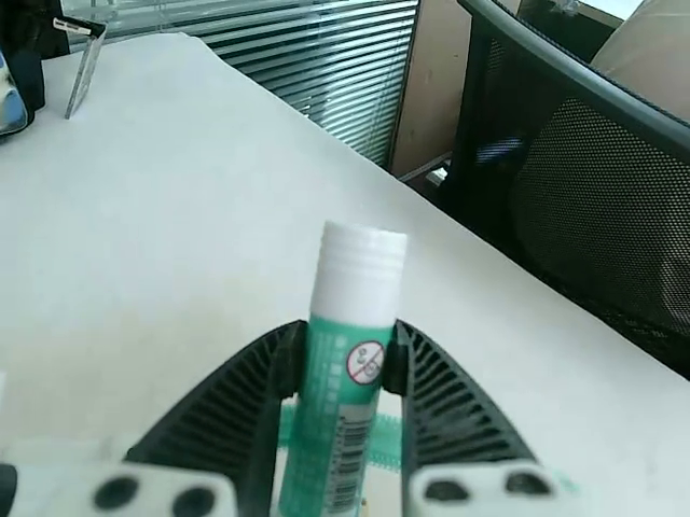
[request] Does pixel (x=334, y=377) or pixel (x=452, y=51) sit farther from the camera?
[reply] Pixel (x=452, y=51).
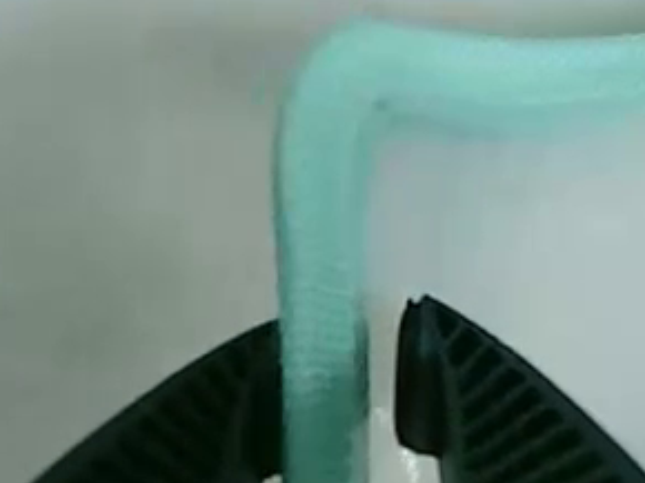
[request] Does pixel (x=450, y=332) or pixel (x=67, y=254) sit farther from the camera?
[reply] Pixel (x=67, y=254).
